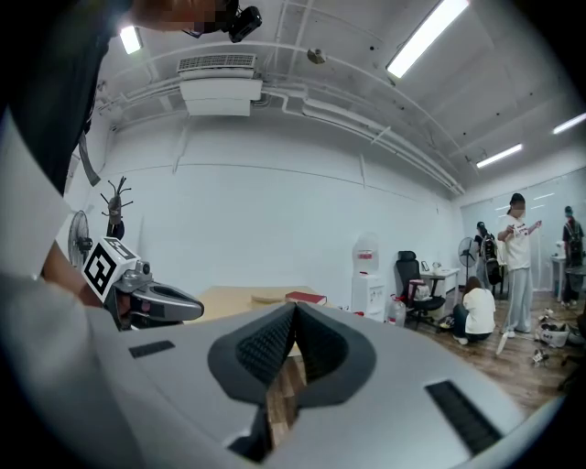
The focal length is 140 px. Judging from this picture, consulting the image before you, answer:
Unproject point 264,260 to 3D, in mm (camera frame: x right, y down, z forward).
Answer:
(-334, 274, 1464)

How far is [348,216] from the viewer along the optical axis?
1.794 m

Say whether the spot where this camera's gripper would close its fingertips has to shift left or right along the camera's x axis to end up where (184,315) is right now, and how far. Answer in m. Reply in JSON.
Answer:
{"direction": "left", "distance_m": 0.157}

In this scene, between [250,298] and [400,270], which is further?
[400,270]

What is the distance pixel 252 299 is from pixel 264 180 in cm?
131.7

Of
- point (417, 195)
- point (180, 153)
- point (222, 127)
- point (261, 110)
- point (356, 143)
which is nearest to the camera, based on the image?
point (180, 153)

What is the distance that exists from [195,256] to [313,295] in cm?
126.7

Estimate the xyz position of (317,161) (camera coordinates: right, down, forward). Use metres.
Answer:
(0.315, -1.045, 1.809)

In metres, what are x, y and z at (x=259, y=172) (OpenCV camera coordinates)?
(-0.435, -0.772, 1.585)

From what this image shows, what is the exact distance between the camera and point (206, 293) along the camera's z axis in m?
1.012

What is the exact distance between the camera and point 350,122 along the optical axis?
1539mm

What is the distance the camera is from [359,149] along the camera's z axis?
2.070 metres

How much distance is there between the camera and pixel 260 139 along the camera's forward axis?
65.23 inches

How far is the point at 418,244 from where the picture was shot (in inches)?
84.21

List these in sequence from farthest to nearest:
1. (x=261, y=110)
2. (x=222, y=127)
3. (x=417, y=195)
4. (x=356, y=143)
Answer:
1. (x=417, y=195)
2. (x=356, y=143)
3. (x=261, y=110)
4. (x=222, y=127)

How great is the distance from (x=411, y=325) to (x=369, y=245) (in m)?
1.500

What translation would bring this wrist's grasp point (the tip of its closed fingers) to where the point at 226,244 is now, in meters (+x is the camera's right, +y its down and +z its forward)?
(-0.726, 0.041, 1.285)

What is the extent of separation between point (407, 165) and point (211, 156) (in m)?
3.817

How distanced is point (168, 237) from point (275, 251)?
48.61 inches

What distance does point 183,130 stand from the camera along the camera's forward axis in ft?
4.409

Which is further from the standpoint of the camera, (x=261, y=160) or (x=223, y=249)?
(x=261, y=160)

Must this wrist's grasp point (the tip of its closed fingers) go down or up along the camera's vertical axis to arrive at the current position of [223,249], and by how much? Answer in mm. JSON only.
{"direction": "down", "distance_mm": 99}

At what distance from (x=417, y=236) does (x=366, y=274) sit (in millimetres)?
1707

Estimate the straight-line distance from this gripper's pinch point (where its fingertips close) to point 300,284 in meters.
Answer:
1.505

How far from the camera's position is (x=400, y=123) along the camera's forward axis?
1622mm

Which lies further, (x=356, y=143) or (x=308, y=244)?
(x=356, y=143)

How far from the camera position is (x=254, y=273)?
1420 millimetres
